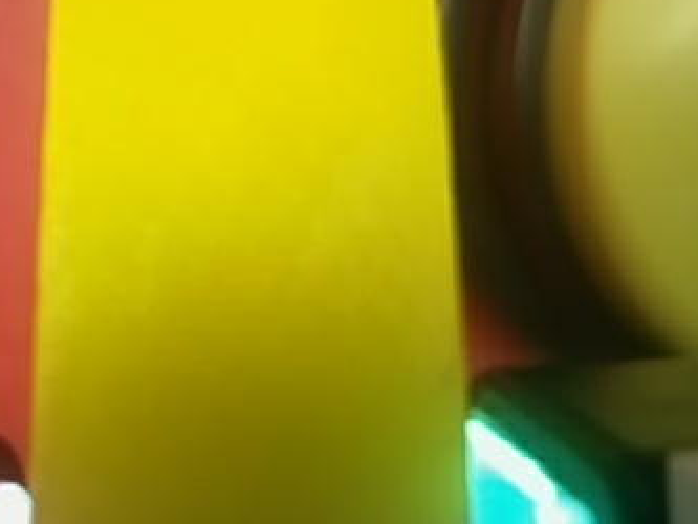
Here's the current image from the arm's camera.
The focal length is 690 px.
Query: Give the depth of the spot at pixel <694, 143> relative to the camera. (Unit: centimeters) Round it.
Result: ~7 cm
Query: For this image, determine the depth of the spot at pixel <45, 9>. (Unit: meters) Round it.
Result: ~0.09 m
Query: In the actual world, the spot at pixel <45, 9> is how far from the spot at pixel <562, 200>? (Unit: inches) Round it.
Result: ~3 in
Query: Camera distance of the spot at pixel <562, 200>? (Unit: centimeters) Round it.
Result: ~7 cm
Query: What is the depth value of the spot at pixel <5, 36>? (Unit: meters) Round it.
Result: ~0.09 m
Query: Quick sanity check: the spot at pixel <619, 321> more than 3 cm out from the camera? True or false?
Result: true
